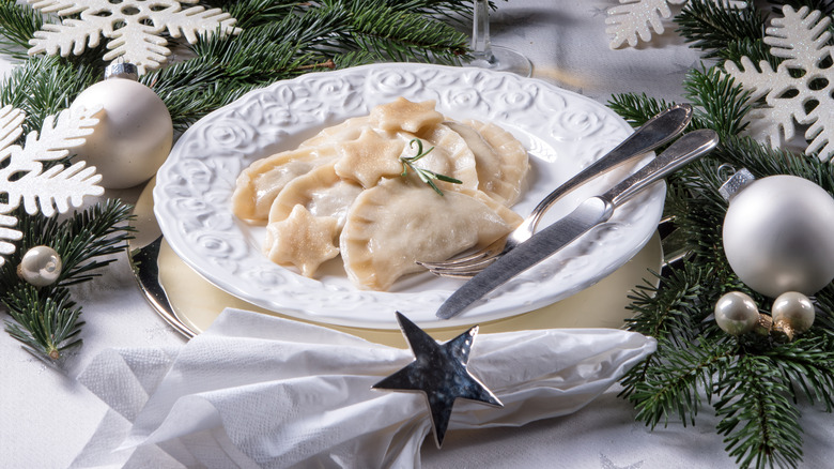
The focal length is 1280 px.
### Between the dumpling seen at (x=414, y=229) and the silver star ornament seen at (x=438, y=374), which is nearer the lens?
the silver star ornament

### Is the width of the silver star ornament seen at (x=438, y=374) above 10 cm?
no

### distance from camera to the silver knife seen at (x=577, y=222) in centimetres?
66.0 cm

